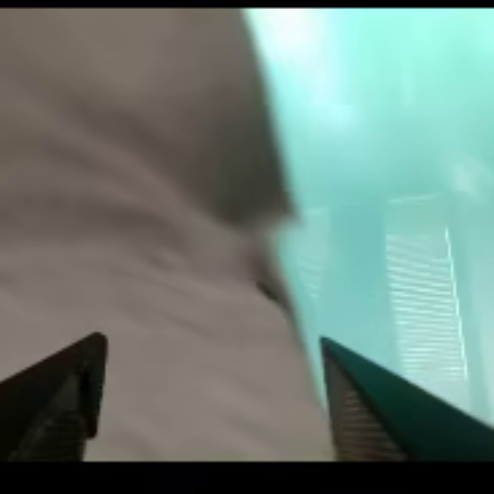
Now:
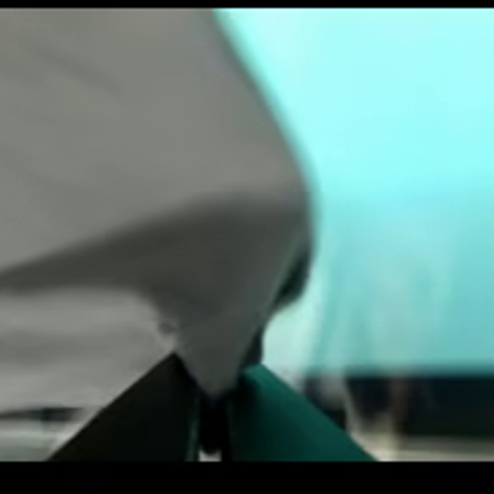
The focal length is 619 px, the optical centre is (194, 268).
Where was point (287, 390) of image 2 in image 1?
on the gripper
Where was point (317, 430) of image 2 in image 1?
on the gripper
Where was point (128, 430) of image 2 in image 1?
on the gripper
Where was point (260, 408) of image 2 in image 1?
on the gripper
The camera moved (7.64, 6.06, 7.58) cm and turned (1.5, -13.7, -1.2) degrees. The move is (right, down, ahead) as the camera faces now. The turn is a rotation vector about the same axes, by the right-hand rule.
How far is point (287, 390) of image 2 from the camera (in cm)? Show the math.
Same point in image 1: it moves with the camera, so can't triangulate
Depth by eye ~ 15.3 cm
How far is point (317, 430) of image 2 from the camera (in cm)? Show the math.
Same point in image 1: it moves with the camera, so can't triangulate
Depth by eye ~ 12.9 cm
